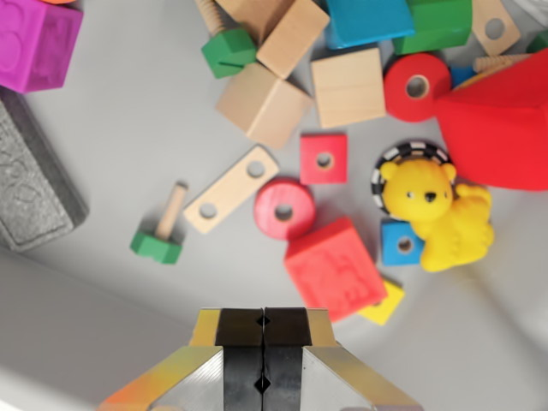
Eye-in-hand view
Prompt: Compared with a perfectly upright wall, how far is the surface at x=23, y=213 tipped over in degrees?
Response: 86 degrees

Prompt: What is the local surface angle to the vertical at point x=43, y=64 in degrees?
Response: 1 degree

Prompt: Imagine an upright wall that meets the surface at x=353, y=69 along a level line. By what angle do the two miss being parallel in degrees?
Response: 88 degrees

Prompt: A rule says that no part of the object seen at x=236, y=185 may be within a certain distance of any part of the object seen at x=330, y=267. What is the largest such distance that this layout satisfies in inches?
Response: 1.7 inches

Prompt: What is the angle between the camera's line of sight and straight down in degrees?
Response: 17 degrees

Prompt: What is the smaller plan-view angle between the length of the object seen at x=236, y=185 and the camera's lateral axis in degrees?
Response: 41 degrees

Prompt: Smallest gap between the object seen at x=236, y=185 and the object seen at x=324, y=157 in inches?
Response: 0.7 inches

